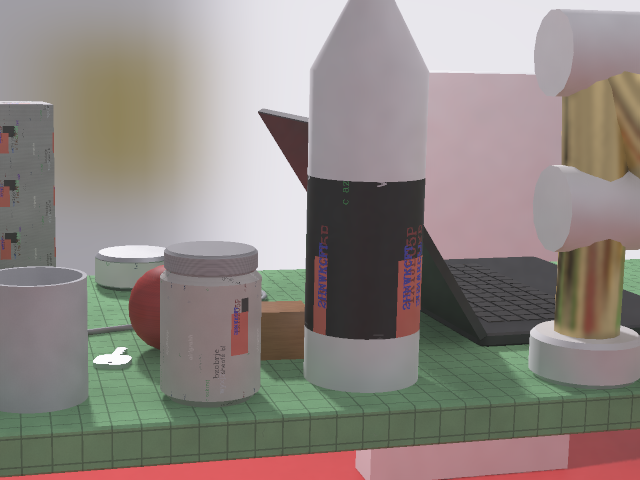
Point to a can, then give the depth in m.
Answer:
(125, 265), 1.126 m

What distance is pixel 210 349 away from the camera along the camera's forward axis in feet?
2.48

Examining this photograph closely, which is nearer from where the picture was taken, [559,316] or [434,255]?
[559,316]

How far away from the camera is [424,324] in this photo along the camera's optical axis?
1.02m

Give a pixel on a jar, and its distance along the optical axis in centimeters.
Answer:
(210,323), 75.2 centimeters

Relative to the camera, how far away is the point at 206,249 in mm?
773

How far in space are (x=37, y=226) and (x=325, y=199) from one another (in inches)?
16.77

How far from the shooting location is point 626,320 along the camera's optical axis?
3.295ft

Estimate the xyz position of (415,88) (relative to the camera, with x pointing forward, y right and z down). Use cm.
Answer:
(78.7, 6.8, -10.8)

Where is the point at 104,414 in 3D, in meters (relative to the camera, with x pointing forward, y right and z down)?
(0.748, -0.146, 0.118)

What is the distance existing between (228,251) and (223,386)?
9.3cm

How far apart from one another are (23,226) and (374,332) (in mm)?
460

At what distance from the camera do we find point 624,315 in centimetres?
102.4

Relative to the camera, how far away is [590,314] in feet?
2.74

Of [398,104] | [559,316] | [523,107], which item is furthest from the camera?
[523,107]

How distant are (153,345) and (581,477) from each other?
97.46 inches

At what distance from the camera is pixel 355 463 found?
3.20 m

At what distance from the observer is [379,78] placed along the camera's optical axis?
773mm

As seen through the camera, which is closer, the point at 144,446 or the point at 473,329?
the point at 144,446
